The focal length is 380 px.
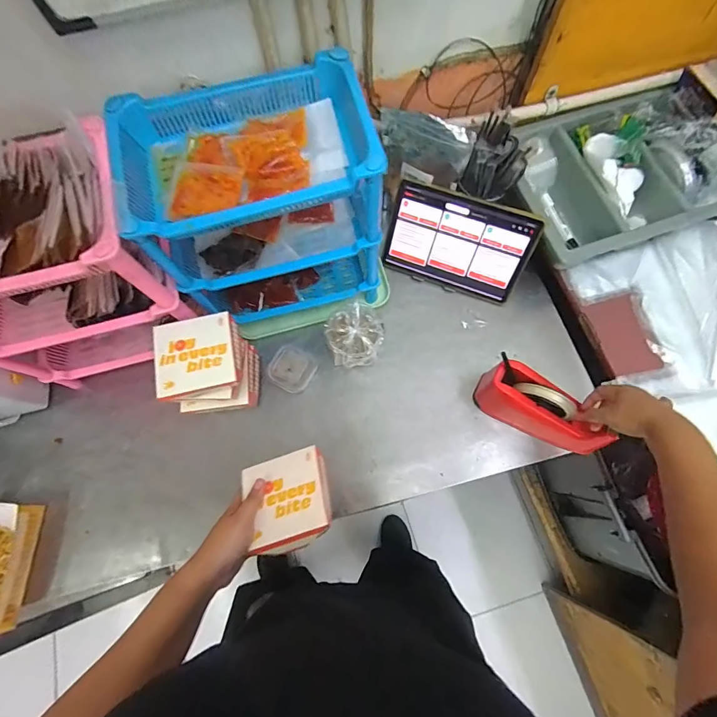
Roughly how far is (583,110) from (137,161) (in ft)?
2.65

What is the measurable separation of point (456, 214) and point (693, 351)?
1.549 ft

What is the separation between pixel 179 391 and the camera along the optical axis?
0.52 meters

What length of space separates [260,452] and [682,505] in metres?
0.57

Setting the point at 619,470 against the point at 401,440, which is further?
the point at 619,470

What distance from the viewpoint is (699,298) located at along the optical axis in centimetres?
66.4

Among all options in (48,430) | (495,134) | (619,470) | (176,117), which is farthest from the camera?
(619,470)

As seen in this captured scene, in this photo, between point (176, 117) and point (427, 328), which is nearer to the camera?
point (176, 117)

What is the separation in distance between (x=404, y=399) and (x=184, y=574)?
0.42 meters

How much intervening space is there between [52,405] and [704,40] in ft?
4.47

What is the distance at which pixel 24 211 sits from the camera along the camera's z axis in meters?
0.45

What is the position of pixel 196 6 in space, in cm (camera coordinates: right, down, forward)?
(-18.9, -41.1, 44.6)

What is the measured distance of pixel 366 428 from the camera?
26.79 inches

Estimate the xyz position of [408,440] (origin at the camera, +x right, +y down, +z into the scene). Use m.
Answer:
(0.087, 0.143, 0.666)

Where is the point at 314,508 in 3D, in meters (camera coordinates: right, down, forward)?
(-0.054, 0.183, 0.466)

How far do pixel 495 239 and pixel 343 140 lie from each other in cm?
31.9

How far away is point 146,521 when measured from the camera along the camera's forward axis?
648mm

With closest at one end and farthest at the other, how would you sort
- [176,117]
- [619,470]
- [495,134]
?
[176,117] → [495,134] → [619,470]

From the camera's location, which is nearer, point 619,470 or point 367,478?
point 367,478

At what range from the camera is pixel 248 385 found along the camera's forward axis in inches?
24.89

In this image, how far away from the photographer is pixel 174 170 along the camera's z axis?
480 millimetres

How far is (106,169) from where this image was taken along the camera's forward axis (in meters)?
0.44

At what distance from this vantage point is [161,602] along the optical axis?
40.2cm
